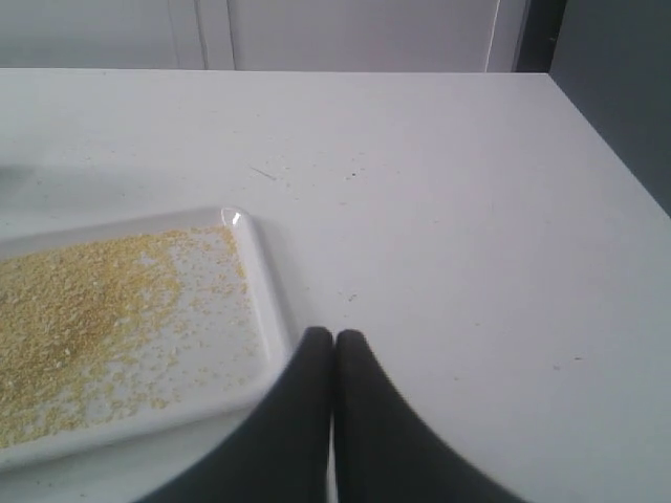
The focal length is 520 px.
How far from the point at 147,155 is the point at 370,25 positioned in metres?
0.391

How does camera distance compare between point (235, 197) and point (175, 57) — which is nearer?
point (235, 197)

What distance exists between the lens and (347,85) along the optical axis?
654 millimetres

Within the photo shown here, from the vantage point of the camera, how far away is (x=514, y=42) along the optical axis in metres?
0.741

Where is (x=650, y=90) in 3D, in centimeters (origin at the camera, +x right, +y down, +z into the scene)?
(28.3, -12.5, 46.7)

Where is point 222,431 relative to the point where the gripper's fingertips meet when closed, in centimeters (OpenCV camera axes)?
(-5.9, 7.0, 14.8)

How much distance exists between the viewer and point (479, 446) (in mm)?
260

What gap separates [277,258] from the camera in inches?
14.93

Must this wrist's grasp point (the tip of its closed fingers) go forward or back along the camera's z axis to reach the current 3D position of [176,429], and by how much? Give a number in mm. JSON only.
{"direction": "forward", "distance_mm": 149}

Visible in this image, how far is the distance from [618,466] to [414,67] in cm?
62.4

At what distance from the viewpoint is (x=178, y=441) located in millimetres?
264

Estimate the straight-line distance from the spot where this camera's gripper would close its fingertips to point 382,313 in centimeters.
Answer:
21.6

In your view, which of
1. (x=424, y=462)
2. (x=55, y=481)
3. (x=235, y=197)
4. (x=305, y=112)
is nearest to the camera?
(x=424, y=462)

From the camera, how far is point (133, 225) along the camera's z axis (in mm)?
399

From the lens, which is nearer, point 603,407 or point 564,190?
point 603,407

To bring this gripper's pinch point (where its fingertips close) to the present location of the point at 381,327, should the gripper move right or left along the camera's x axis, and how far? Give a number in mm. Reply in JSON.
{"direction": "right", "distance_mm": 28}

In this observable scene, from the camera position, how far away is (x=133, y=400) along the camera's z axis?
0.280 metres

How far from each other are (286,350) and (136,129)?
35.1 centimetres

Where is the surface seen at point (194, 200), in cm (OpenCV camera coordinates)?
(-11.9, -2.5, 43.9)

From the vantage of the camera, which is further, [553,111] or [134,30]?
[134,30]

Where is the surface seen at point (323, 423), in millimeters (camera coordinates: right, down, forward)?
(-2, 30, 80)

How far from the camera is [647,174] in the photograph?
1.503 ft

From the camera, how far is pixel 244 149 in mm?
516

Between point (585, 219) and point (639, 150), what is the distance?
11.7 centimetres

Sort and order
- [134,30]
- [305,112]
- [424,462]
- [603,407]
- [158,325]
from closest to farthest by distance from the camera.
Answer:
[424,462], [603,407], [158,325], [305,112], [134,30]

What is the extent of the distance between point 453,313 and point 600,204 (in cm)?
19.1

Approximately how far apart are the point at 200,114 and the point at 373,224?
27.6 centimetres
